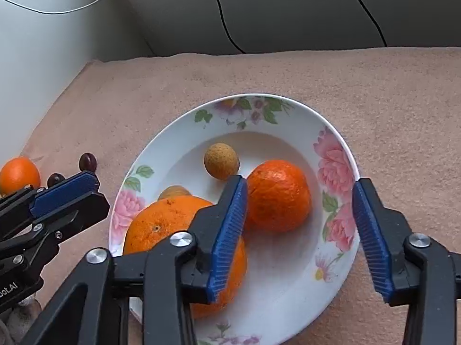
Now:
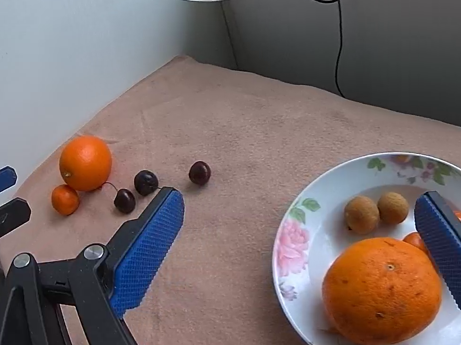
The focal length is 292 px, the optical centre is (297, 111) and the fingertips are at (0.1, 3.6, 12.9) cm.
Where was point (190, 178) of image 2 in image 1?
[82, 170]
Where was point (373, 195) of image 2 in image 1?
[204, 150]
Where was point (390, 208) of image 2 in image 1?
[209, 162]
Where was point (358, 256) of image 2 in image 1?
[137, 219]
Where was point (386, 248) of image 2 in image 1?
[163, 208]
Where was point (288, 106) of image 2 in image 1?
[157, 80]
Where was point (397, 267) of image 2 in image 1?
[162, 228]
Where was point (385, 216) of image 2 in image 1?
[210, 172]
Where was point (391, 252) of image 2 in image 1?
[165, 211]
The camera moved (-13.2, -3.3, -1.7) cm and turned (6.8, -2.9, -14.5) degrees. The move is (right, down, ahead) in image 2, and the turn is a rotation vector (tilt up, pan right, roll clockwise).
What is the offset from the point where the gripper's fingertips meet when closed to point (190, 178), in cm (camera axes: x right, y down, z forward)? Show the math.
Match in image 1: (82, 170)
Lens distortion: too large to triangulate
Depth ≈ 27.9 cm
Right of the camera ≈ -11.0 cm
Down from the camera ≈ 6.9 cm
From the fingertips = (right, down, depth) − fingertips = (-11.0, 6.9, 27.9) − (0.1, 3.6, 12.9) = (-11.1, 3.3, 15.0) cm
Would the fingertips close on that exact spot? no
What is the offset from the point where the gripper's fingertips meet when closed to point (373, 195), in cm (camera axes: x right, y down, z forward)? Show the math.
Match in image 1: (204, 150)
Lens distortion: small
With the camera's turn undone = (204, 150) rotated by (-6.8, 2.9, 14.5) degrees = (207, 162)
Disparity in x = 207 − 373 = -166 px
Pixels from centre = 207 − 297 = -90 px
Depth = (focal length × move right − pixels from centre × move ahead) ÷ disparity = (292 × (-13.2) − (-90) × (-1.7)) ÷ (-166) = (-3854.4 − 153) ÷ (-166) = -4007.4 ÷ (-166) = 24.1 cm
Right of the camera ≈ 6.6 cm
Down from the camera ≈ 7.3 cm
From the fingertips = (right, down, depth) − fingertips = (6.6, 7.3, 24.1) − (0.1, 3.6, 12.9) = (6.5, 3.7, 11.2) cm
Would the fingertips close on that exact spot? no
